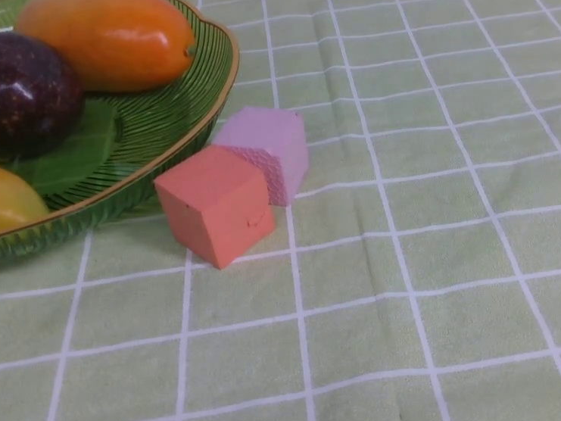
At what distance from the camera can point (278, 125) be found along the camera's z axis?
33.3 centimetres

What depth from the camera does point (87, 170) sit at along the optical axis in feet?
1.268

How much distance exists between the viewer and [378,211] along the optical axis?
0.321m

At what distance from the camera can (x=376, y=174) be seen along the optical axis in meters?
0.342

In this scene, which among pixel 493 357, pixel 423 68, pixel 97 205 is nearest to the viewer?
pixel 493 357

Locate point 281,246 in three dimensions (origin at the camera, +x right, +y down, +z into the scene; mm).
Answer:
(0, 17, 317)

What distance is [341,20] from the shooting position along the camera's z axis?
1.538ft

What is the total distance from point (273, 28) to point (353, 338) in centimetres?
27.4

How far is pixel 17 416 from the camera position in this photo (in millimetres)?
271

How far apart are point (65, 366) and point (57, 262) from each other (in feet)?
0.211

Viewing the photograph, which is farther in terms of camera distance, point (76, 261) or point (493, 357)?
point (76, 261)

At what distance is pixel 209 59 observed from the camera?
0.404 metres

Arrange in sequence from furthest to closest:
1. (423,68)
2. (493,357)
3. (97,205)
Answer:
(423,68) > (97,205) > (493,357)

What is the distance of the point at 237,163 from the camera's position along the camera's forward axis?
31.4 centimetres

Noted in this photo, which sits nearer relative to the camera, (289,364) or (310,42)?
(289,364)

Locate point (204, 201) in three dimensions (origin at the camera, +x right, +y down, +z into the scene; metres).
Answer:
(-0.031, -0.004, 0.295)

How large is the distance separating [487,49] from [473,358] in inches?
8.90

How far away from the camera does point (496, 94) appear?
0.373 meters

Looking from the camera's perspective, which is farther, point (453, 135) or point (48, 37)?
point (48, 37)

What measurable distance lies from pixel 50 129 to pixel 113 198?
3.38 inches

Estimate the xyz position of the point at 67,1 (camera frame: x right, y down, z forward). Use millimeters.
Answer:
(-120, -120, 417)

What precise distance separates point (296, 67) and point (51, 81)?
142 millimetres

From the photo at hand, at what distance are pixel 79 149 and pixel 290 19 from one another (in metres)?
0.173
